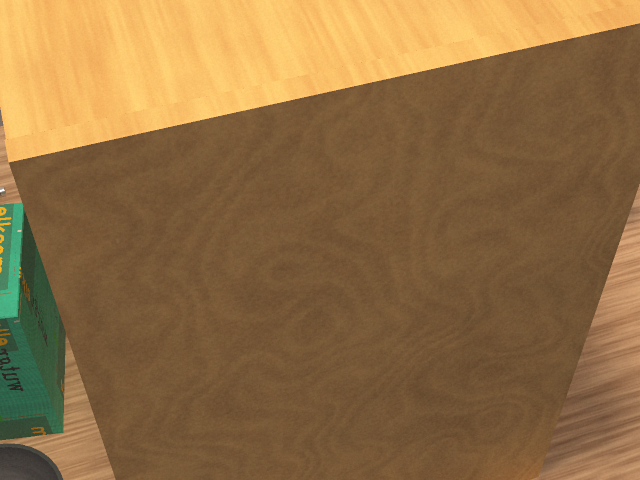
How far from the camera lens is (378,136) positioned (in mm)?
429

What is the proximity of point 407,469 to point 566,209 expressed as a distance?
24.5cm

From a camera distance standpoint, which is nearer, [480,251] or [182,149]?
[182,149]

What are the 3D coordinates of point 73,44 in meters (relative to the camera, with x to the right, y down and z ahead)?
(-0.101, -0.080, 0.421)

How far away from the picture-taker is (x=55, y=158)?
38.2cm

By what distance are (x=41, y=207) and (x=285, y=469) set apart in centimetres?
28.6

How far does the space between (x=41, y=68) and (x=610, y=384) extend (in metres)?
0.556

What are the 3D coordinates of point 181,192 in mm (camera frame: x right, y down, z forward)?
(-56, -19, 417)

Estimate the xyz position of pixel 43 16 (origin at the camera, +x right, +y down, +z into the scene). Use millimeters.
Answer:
(-117, -94, 433)

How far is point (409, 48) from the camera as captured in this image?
0.418m

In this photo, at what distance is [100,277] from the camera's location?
440mm

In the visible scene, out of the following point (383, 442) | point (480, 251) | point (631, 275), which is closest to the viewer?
point (480, 251)

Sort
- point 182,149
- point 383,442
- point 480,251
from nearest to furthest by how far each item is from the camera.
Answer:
point 182,149
point 480,251
point 383,442

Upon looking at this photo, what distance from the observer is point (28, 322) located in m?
0.699

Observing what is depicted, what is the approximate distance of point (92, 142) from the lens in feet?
1.258

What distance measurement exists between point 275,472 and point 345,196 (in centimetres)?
23.8

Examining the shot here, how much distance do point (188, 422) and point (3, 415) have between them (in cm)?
26.2

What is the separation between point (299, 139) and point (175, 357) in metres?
0.145

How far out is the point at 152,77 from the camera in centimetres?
40.7

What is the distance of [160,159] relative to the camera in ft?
1.311

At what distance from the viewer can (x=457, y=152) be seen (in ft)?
1.485

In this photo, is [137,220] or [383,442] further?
[383,442]

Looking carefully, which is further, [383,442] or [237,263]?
[383,442]
